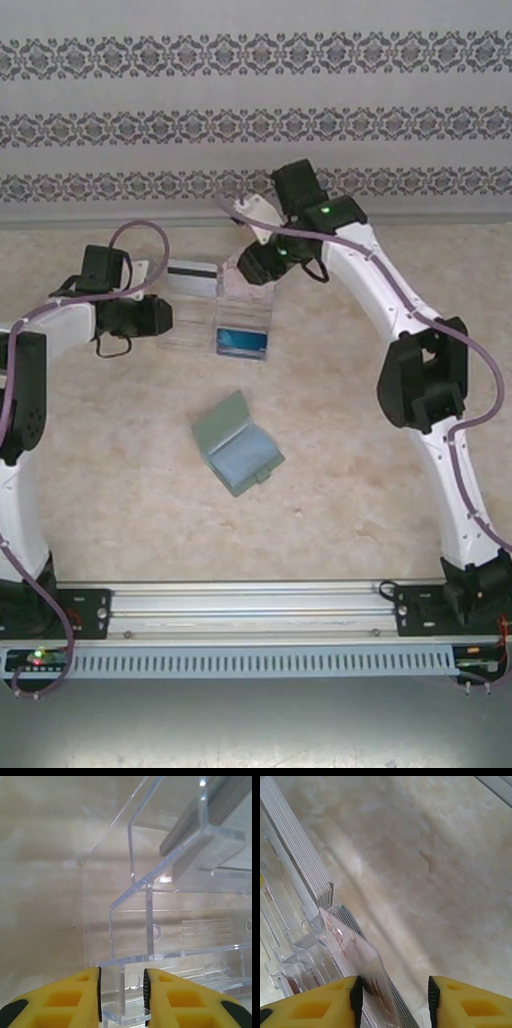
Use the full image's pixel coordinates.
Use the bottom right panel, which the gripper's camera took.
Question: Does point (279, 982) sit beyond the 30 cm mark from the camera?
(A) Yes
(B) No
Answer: B

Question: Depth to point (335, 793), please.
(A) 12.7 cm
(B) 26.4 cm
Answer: B

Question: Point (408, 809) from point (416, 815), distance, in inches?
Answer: 0.5 in.

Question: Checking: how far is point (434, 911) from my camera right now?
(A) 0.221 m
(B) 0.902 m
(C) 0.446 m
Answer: A

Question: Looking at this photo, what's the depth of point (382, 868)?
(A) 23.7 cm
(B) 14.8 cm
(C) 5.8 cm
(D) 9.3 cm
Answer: A

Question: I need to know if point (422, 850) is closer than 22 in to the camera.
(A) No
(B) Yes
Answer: B

